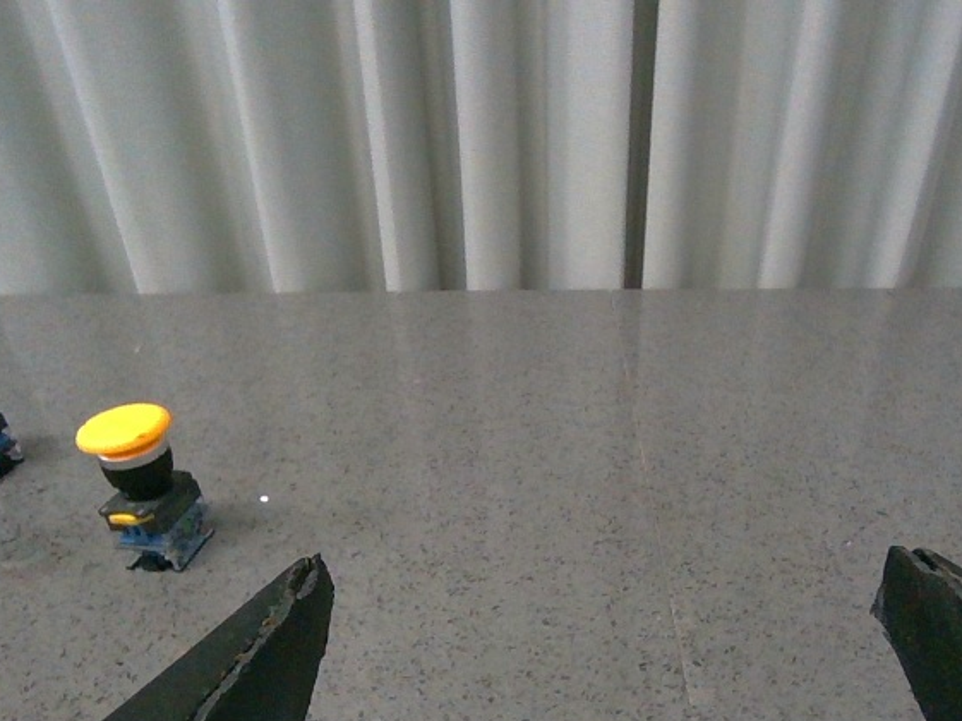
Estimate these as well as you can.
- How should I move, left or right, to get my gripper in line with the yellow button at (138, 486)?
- Measured against the claw, the yellow button at (138, 486) lies left.
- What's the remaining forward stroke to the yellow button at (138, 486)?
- Measured along the approach axis, the fingertips are short of the yellow button at (138, 486) by 17.6 cm.
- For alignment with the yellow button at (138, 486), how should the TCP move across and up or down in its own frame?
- To center the yellow button at (138, 486) on the tool axis, the gripper moves 18.8 cm to the left and 11.1 cm down.
